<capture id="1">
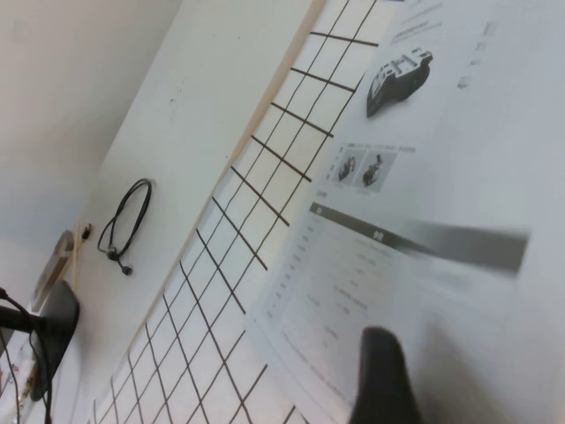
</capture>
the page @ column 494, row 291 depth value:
0.25 meters
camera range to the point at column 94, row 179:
1.23 meters
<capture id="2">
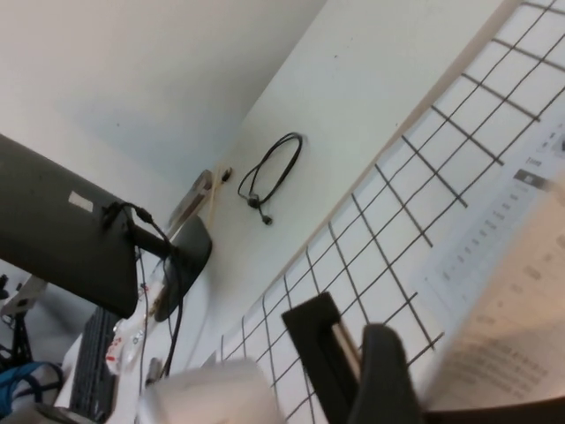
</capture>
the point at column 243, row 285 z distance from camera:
0.72 meters
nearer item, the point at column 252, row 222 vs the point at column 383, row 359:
the point at column 383, row 359
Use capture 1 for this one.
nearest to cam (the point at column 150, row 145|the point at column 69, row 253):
the point at column 150, row 145
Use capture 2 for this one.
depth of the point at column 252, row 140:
1.08 meters
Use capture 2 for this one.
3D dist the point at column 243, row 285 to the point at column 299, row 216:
0.12 meters
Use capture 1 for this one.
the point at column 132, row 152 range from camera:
1.02 meters
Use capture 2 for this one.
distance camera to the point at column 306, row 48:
1.11 meters
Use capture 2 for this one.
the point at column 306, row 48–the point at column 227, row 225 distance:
0.44 meters
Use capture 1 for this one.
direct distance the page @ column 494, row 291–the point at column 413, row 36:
0.22 meters
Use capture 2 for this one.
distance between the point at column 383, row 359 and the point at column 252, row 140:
1.00 meters
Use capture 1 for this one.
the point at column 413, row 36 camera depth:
0.39 meters
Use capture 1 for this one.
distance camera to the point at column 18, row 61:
1.07 meters
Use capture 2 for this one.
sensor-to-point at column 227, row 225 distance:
0.92 meters
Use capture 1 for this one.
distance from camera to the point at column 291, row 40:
0.62 meters
